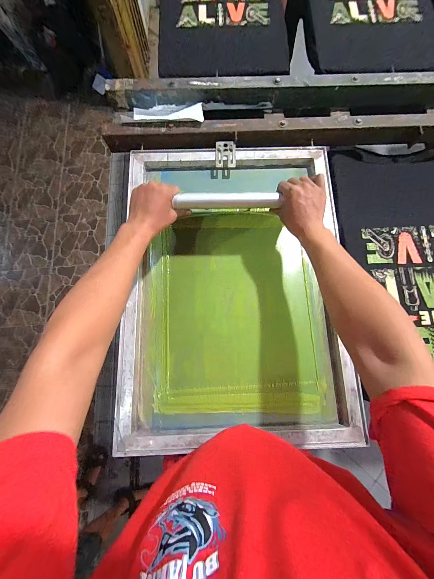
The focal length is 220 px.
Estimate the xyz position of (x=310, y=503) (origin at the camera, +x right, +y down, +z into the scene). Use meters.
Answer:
(0.097, 0.222, 0.219)

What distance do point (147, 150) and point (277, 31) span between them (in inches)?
23.12

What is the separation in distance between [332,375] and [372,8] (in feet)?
3.706

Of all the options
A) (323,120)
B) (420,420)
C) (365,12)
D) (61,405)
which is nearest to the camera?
(420,420)

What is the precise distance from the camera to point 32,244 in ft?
5.570

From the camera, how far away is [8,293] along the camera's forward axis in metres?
1.610

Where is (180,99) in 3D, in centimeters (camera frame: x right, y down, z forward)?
(-10.0, -52.9, 64.1)

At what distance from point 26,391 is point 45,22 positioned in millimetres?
2666

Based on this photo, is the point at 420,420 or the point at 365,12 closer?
the point at 420,420

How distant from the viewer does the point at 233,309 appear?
0.519 meters

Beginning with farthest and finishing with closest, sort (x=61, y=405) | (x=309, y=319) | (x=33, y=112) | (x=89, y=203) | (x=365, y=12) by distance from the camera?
1. (x=33, y=112)
2. (x=89, y=203)
3. (x=365, y=12)
4. (x=309, y=319)
5. (x=61, y=405)

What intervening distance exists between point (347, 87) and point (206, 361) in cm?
82.9

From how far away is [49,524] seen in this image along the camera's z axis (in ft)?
0.543

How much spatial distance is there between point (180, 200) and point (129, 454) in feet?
1.699

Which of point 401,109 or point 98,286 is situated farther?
point 401,109

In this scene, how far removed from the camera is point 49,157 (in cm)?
183.6

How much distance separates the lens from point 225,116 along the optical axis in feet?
2.254

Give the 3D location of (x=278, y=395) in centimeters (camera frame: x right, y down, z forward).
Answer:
(13.5, 23.5, 47.4)

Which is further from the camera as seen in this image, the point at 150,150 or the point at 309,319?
the point at 150,150

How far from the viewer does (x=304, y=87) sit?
624mm

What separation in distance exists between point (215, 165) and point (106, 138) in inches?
11.61

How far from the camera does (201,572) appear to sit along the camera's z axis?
6.42 inches

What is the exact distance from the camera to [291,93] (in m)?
0.637
